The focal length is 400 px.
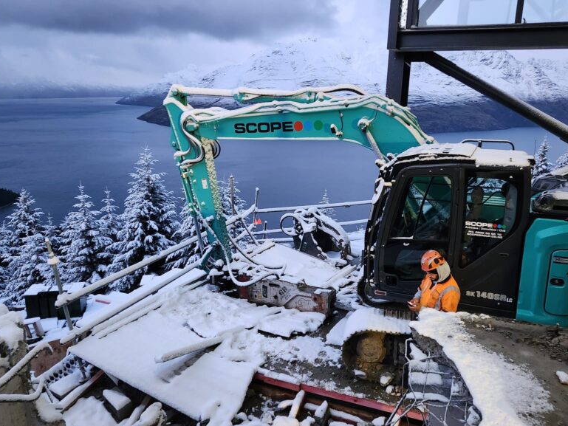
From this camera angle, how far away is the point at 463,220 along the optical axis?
4160mm

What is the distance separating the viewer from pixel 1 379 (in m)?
2.71

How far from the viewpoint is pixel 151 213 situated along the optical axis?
24659mm

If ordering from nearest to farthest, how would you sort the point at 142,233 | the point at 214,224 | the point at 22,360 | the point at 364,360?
the point at 22,360 < the point at 364,360 < the point at 214,224 < the point at 142,233

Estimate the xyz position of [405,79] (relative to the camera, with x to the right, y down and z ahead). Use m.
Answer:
(2.63, -2.89, 8.39)

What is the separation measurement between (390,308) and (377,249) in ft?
2.86

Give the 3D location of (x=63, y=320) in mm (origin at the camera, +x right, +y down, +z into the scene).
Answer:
(-6334, 3108, 12186)

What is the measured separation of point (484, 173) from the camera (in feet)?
13.2

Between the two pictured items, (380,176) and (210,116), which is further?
(210,116)

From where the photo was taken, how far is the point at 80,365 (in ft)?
17.3

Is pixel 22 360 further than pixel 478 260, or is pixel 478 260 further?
pixel 478 260

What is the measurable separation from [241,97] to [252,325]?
11.8ft

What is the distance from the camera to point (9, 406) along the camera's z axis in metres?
2.95

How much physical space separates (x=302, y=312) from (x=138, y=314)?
240 centimetres

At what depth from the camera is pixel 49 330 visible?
10585 millimetres

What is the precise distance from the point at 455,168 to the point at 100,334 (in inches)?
193

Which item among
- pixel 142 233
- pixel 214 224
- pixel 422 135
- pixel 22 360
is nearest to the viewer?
pixel 22 360

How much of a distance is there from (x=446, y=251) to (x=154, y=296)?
4.58 m

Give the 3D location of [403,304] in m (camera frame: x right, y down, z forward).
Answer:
(1.54, 1.17, 4.97)

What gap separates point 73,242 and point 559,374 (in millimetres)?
26341

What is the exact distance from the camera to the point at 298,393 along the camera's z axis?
4625 millimetres

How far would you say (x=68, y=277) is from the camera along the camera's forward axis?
25.2 m

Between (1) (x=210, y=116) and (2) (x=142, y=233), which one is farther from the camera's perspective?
(2) (x=142, y=233)
